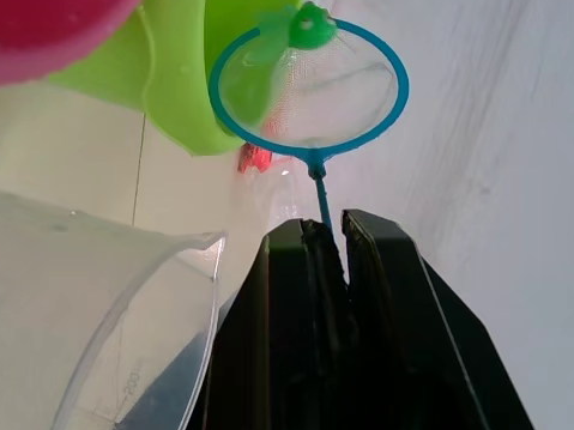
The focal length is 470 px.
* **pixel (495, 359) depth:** 6.1 cm
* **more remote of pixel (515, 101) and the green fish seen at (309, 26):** pixel (515, 101)
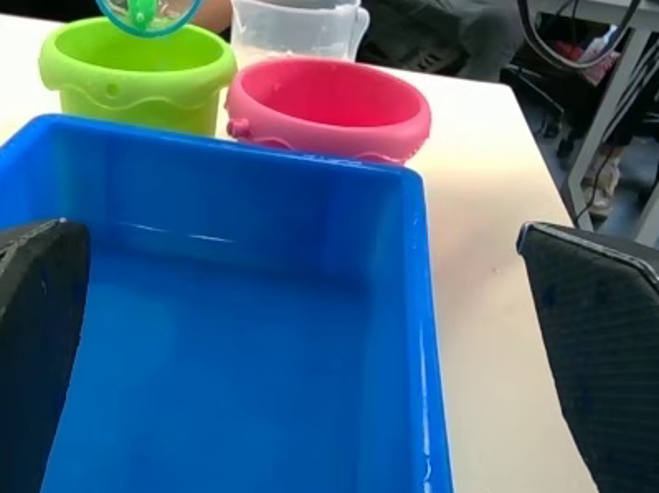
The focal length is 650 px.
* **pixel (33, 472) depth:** 7.0 cm
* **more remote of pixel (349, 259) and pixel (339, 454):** pixel (349, 259)
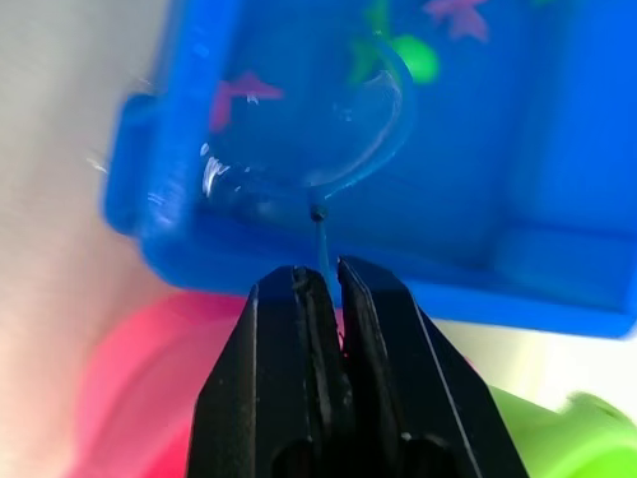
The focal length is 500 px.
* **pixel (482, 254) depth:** 23.3 cm
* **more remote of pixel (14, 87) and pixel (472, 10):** pixel (472, 10)
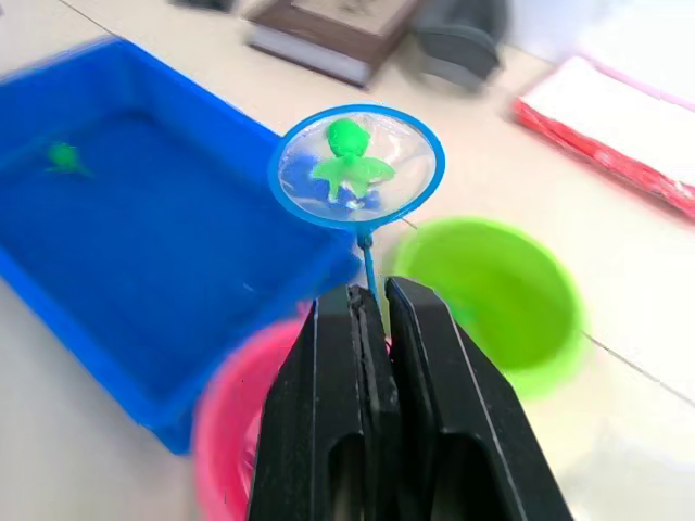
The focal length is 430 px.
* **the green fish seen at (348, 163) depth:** 18.0 cm
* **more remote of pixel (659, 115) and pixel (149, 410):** pixel (659, 115)
